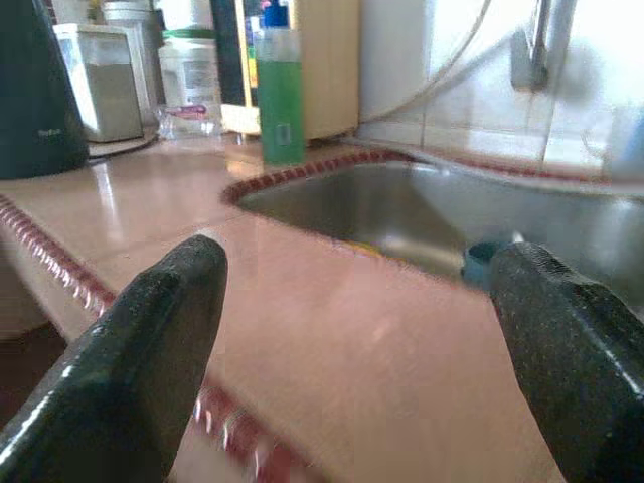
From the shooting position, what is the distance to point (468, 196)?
0.554 meters

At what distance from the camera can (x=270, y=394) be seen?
0.548ft

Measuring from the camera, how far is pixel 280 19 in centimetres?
50.9

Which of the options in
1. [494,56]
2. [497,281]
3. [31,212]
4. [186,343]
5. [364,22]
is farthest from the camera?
[364,22]

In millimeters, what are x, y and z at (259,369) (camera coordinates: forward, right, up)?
(181, -28, -60)

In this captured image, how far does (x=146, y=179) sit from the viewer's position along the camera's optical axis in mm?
502

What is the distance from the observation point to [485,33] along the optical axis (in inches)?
22.30

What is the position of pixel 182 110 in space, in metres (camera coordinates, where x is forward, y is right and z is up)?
(0.738, -0.254, 0.231)

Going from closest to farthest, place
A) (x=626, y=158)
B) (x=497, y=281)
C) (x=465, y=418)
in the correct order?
(x=497, y=281) → (x=465, y=418) → (x=626, y=158)

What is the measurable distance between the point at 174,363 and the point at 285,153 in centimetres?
50.3

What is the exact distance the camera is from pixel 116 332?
0.062 m

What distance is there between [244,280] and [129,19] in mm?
881

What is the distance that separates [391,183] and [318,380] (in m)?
0.478

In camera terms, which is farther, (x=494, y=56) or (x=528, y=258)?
(x=494, y=56)

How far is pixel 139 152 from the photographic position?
26.28 inches

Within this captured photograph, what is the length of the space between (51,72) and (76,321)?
0.408 m

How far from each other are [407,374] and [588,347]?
0.119 meters

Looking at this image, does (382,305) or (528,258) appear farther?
(382,305)

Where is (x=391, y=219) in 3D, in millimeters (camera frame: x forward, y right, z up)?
(630, 109, 26)

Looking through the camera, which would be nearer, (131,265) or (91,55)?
(131,265)

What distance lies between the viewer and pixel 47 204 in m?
0.417

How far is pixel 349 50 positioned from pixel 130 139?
45.4 centimetres

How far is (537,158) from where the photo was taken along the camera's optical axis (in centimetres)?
56.4
